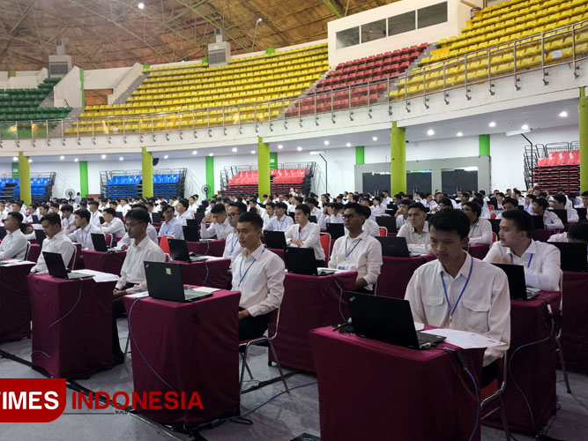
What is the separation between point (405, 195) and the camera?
14.5 m

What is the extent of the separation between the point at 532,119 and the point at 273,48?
16.4 metres

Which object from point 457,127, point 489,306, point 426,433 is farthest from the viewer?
point 457,127

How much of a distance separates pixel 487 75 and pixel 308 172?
41.6 feet

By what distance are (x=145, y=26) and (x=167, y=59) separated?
136 inches

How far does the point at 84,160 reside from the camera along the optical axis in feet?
91.1

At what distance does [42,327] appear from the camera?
14.7 feet

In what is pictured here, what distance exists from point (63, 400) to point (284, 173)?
21014 mm

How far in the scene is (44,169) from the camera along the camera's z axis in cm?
2819

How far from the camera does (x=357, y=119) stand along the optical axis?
54.4 feet

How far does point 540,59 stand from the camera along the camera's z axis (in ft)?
38.0

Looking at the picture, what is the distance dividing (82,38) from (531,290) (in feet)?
111

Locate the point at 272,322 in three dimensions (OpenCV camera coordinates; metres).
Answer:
(-0.18, 0.85, 4.03)

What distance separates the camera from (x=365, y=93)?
16.2 m

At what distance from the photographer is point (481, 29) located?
18036 millimetres

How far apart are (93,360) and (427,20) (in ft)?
67.1

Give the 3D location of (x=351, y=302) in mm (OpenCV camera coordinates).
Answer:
(278, 401, 2348)

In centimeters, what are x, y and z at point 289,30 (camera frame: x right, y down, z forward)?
(-26, -1090, 2767)

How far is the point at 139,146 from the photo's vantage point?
21873 mm

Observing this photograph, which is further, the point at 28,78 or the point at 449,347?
the point at 28,78

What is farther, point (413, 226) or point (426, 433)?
point (413, 226)

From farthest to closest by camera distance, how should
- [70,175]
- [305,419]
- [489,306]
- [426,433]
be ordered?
[70,175]
[305,419]
[489,306]
[426,433]

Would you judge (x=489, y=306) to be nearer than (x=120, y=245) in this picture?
Yes
